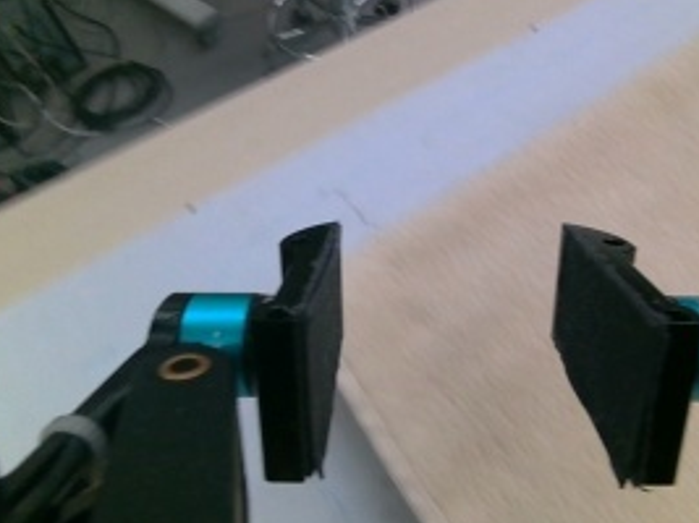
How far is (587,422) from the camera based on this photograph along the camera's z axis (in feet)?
0.586

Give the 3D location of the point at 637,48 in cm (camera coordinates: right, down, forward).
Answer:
(14.4, -10.7, 26.8)

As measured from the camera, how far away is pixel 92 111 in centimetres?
125.8

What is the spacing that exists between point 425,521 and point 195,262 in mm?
133

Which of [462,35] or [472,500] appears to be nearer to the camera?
[472,500]

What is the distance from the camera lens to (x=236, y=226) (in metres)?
0.245

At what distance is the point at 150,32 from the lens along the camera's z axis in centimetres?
139.0

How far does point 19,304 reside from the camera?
0.241m

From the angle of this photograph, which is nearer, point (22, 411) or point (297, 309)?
point (297, 309)

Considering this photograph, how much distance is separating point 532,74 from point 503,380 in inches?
6.22

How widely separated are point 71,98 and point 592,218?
4.363 feet

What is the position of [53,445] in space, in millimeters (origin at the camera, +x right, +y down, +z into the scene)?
(-33, 21, 67)

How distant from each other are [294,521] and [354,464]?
0.025 m

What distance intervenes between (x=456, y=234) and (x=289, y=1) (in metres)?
1.170

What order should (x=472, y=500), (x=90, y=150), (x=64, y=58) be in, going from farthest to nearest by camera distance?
1. (x=64, y=58)
2. (x=90, y=150)
3. (x=472, y=500)

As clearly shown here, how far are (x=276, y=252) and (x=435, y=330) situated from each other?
0.241 ft

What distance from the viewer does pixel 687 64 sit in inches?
10.13

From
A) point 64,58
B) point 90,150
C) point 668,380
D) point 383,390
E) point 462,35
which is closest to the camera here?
point 668,380

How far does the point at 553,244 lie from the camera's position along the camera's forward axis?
21.6cm

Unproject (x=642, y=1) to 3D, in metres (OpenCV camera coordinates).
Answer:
(0.158, -0.140, 0.288)

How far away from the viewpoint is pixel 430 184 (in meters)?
0.241

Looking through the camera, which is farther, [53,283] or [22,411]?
[53,283]

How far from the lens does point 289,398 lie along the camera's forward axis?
78 mm
